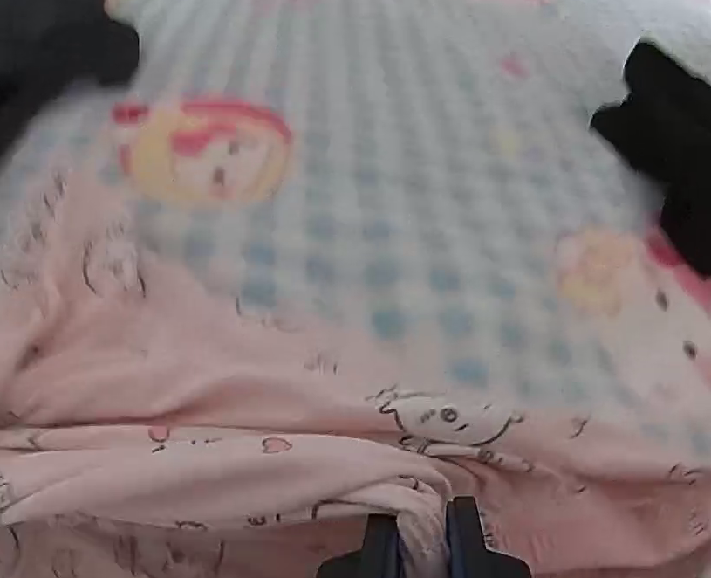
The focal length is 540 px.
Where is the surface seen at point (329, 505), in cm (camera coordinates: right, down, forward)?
(-0.7, 5.3, 12.6)

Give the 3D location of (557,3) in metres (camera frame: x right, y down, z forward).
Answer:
(0.277, -0.434, 0.676)

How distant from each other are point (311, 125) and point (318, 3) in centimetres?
24.7

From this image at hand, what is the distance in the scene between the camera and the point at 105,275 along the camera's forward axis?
231mm

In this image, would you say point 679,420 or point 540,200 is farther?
point 540,200

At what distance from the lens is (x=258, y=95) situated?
36.2 cm

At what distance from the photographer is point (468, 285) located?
0.269 metres

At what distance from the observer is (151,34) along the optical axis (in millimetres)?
418

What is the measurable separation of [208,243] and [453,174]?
0.161 m

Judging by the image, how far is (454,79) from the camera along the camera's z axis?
0.431 meters

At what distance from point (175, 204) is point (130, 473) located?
18.2cm

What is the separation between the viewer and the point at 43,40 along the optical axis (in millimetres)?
302

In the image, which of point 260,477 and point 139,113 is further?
point 139,113

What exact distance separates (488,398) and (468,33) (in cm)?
43.8

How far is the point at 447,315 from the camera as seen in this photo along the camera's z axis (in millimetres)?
252

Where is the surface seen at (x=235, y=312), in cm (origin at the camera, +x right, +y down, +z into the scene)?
(-5.2, 0.9, 22.7)

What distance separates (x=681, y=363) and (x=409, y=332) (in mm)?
163

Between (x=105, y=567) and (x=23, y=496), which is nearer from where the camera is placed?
(x=23, y=496)

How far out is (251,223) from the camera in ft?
0.897

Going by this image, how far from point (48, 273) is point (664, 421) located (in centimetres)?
30.8

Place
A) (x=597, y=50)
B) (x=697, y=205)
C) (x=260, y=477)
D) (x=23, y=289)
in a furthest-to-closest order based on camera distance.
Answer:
1. (x=597, y=50)
2. (x=697, y=205)
3. (x=23, y=289)
4. (x=260, y=477)

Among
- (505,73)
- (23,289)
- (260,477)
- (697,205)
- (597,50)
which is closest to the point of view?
(260,477)

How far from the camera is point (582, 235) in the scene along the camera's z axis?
0.321 meters
